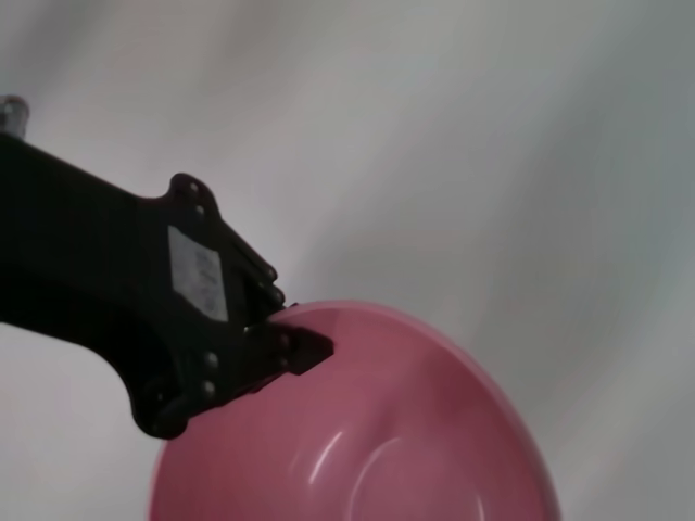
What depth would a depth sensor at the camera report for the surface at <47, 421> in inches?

15

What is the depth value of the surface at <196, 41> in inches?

14

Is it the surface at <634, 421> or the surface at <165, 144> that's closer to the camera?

surface at <634, 421>

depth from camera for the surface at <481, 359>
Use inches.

12

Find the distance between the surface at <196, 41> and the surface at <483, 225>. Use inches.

7

